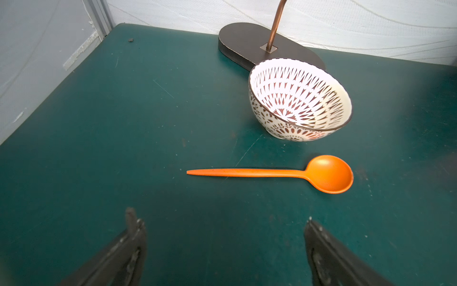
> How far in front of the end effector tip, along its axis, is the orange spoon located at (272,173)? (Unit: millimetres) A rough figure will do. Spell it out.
seventy-seven millimetres
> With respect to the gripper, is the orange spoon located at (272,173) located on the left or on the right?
right
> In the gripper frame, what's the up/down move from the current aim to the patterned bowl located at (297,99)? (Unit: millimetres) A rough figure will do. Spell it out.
up by thirty-five millimetres
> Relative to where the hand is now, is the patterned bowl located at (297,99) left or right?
right
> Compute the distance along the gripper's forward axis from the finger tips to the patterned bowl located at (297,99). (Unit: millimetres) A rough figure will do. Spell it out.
one hundred fifty-two millimetres
